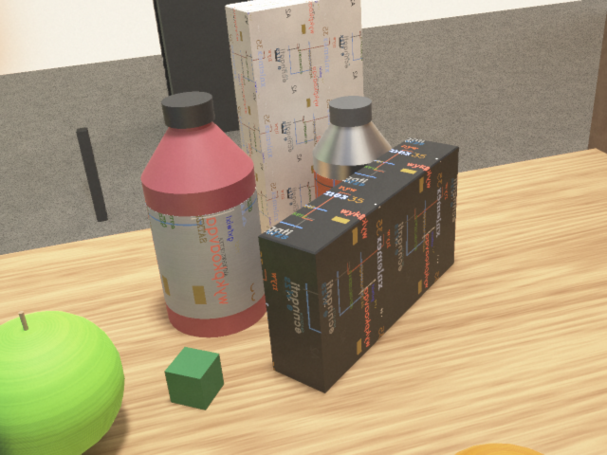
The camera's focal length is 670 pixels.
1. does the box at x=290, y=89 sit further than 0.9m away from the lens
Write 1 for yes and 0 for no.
0
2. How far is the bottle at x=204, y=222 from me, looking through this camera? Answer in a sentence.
From the viewpoint of this photo, the bottle at x=204, y=222 is 0.395m away.
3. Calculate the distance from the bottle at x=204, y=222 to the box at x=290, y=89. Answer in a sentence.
Going straight from the bottle at x=204, y=222 to the box at x=290, y=89 covers 0.150m.
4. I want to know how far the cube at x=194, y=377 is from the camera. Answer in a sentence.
The cube at x=194, y=377 sits 0.366m from the camera.
